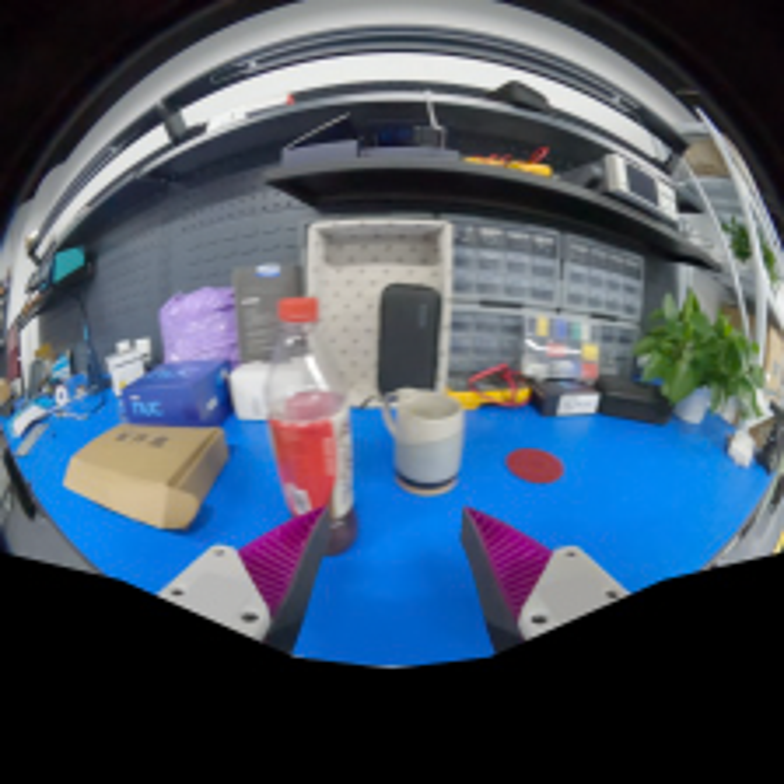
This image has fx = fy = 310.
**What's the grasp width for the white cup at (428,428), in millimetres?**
about 78 millimetres

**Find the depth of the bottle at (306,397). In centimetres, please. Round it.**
about 20 centimetres

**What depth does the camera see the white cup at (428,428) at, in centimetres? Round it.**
about 33 centimetres

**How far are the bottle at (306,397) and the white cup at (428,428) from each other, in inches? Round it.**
about 6 inches

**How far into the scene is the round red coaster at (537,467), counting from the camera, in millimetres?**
about 402 millimetres

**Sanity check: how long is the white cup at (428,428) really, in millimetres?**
about 126 millimetres

